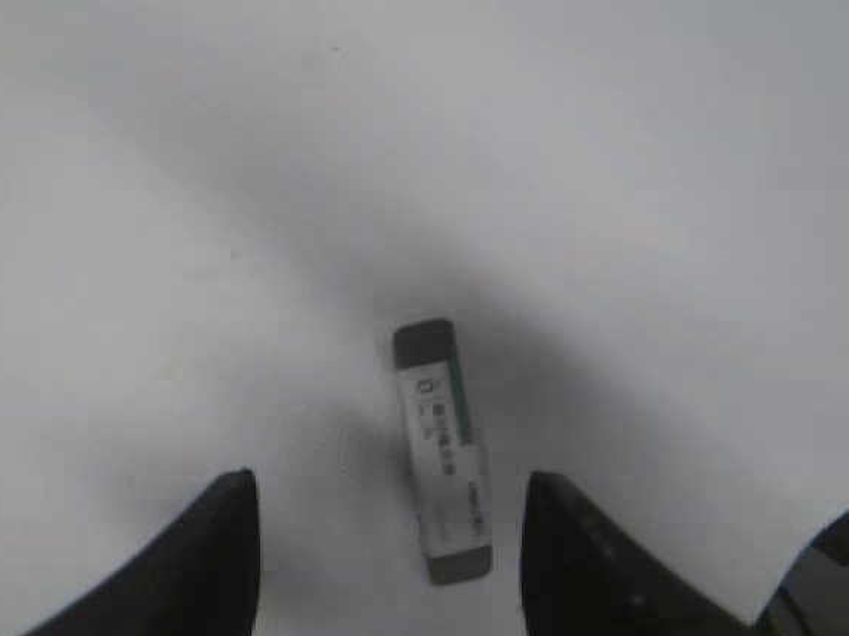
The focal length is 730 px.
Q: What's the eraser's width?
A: 17 mm.
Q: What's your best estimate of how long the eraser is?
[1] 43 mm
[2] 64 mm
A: [2]
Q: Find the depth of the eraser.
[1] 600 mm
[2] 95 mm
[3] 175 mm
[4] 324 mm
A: [3]
